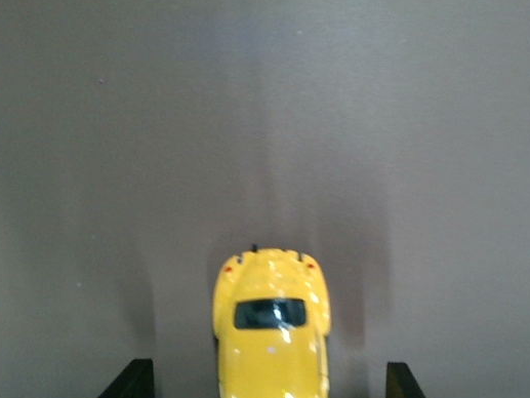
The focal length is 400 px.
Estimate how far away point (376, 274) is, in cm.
17.2
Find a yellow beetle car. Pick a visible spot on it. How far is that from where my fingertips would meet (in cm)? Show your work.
Where the fingertips would meet: at (273, 370), depth ≈ 16.4 cm
Yellow beetle car: at (271, 296), depth ≈ 14.0 cm
Forward = object depth - fingertip depth = 14.0 - 16.4 = -2.4 cm
Right of the fingertips ≈ 0.1 cm
Down from the fingertips ≈ -3.5 cm
Total distance = sqrt(forward^2 + right^2 + down^2) = sqrt((-2.4)^2 + 0.1^2 + (-3.5)^2) = 4.2 cm
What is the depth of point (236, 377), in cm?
13.5
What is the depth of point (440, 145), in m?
0.17
